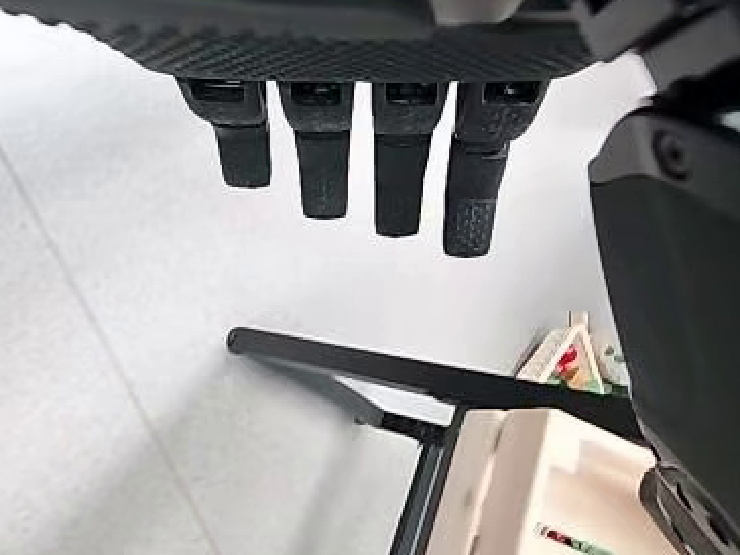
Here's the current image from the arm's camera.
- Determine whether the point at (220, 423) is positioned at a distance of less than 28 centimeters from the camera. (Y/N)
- N
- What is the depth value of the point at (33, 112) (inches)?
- Approximately 20.3 inches.
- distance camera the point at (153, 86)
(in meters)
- 0.601 meters from the camera.
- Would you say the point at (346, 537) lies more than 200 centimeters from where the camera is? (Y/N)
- N
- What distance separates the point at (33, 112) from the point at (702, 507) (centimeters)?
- I'd say 57.2 centimeters.
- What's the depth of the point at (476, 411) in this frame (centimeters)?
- The camera is 48.0 centimeters from the point at (476, 411).
